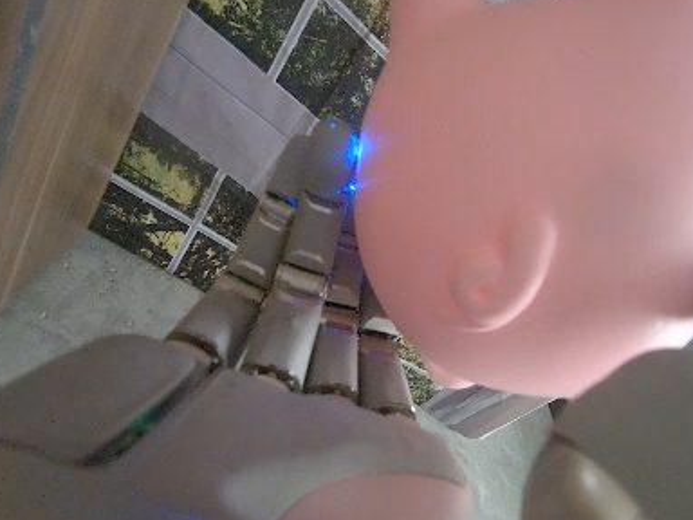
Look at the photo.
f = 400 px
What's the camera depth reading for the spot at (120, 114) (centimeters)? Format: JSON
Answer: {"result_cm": 51.6}
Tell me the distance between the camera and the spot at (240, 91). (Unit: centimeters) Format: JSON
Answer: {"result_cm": 55.8}
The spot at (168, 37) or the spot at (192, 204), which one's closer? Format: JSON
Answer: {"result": "spot at (168, 37)"}
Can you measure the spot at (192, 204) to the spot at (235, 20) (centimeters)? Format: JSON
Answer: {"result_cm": 25.0}
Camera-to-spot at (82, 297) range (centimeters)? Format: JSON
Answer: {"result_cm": 61.1}
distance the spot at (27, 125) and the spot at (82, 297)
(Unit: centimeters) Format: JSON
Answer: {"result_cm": 31.5}
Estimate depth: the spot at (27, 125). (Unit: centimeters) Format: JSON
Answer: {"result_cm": 35.7}
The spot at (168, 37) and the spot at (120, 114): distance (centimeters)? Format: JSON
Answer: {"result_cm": 9.9}
